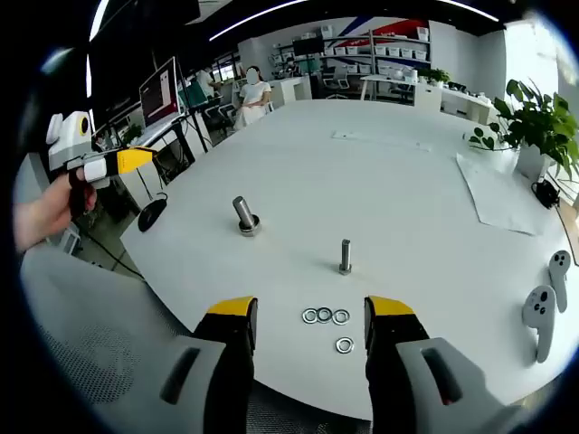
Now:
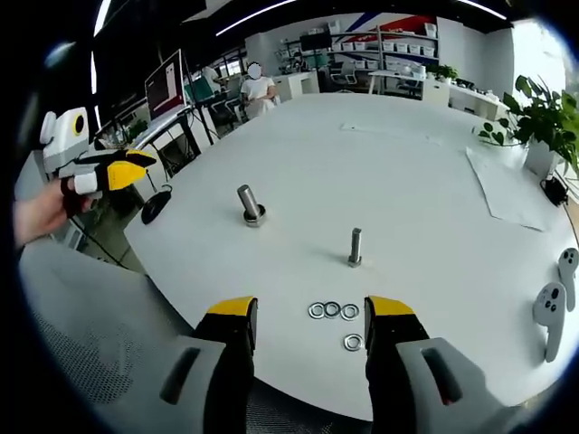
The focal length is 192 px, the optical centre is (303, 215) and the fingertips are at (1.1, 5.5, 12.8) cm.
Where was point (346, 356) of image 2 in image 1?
[338, 359]
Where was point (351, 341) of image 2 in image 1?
[343, 344]
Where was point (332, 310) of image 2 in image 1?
[324, 315]
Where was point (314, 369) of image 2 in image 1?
[309, 371]
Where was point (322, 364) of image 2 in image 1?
[316, 366]
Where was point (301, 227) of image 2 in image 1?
[294, 236]
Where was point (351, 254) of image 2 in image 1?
[341, 263]
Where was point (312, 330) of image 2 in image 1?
[306, 334]
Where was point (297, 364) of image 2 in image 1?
[293, 366]
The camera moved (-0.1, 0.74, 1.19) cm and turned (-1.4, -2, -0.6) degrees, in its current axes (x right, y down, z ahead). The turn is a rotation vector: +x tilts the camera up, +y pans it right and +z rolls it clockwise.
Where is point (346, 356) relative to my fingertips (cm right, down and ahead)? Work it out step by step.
Match in image 1: (338, 359)
Lens distortion: too large to triangulate
Depth ≈ 14.7 cm
Right of the camera ≈ 4.2 cm
Down from the camera ≈ 14.0 cm
From the fingertips = (right, down, depth) − fingertips = (4.2, 14.0, 14.7) − (1.1, 5.5, 12.8) = (3.1, 8.5, 1.9) cm
If I closed now, would that point be between the fingertips? no
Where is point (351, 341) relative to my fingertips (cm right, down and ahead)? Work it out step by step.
Match in image 1: (343, 344)
Lens distortion: too large to triangulate
Depth ≈ 15.8 cm
Right of the camera ≈ 4.8 cm
Down from the camera ≈ 12.7 cm
From the fingertips = (right, down, depth) − fingertips = (4.8, 12.7, 15.8) − (1.1, 5.5, 12.8) = (3.7, 7.2, 3.0) cm
If I closed now, would that point be between the fingertips? no
